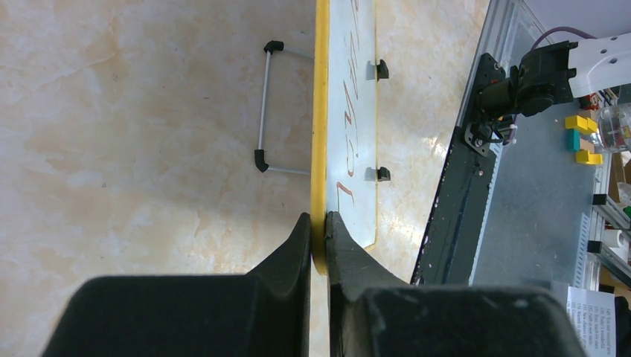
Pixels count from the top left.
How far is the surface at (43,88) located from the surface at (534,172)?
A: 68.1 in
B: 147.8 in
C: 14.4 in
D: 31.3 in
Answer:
D
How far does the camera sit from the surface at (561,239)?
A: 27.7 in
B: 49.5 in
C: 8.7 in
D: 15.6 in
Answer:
A
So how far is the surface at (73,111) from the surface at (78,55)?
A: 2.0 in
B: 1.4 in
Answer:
A
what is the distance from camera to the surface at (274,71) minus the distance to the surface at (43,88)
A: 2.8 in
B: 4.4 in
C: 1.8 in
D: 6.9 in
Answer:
B
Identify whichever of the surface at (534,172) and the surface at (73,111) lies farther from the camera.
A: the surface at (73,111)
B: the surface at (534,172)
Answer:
B
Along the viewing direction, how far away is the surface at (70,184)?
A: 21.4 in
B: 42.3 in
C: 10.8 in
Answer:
C
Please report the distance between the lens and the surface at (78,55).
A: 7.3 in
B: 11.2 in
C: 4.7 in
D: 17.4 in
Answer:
B
